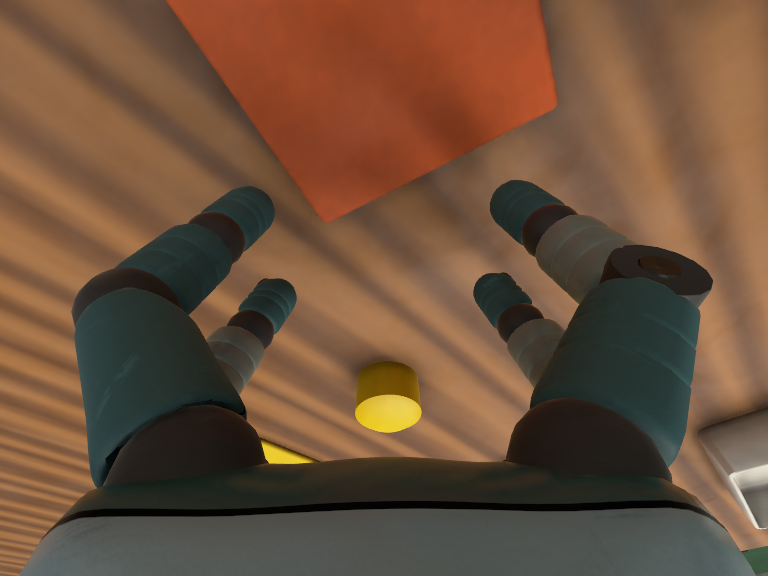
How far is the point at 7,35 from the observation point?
11.0 cm

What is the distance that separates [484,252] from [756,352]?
0.653 feet

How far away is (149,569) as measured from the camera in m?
0.03

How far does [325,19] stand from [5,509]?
1.757 feet

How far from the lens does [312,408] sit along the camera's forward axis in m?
0.24

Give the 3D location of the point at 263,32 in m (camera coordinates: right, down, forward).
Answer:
(-0.037, -0.079, 0.106)

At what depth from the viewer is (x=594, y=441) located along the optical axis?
42 mm

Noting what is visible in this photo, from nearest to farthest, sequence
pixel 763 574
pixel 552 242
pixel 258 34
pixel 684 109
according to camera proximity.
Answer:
pixel 552 242
pixel 258 34
pixel 684 109
pixel 763 574

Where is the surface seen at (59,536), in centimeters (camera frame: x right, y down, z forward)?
(-3.0, 2.3, 3.2)

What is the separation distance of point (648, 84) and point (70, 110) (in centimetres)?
20.7

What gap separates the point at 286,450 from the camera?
27.6 centimetres

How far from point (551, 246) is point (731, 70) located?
0.354 feet

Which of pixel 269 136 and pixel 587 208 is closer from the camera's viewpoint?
pixel 269 136

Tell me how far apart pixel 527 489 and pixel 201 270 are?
7.9cm

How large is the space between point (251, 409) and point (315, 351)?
0.264 ft

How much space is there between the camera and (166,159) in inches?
5.33

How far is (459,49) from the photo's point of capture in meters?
0.11

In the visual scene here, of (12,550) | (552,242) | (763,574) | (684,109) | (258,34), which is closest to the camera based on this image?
(552,242)

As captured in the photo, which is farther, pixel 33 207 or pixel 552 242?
pixel 33 207

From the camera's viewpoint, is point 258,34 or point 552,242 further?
point 258,34

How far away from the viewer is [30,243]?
0.16 metres

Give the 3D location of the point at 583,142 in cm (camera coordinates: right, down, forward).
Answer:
(7.8, -5.7, 13.4)

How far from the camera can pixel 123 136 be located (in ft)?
0.43
